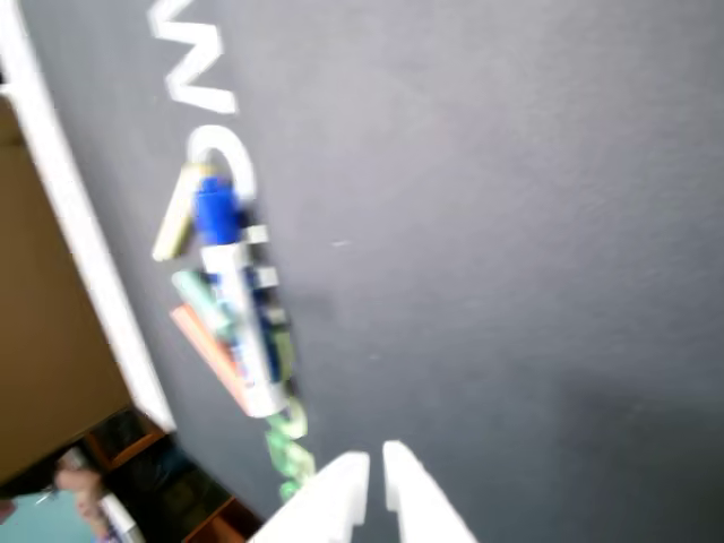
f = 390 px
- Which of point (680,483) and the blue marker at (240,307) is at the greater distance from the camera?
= blue marker at (240,307)
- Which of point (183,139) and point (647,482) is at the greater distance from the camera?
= point (183,139)
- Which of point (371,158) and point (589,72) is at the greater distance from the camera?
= point (371,158)
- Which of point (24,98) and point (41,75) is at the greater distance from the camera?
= point (24,98)
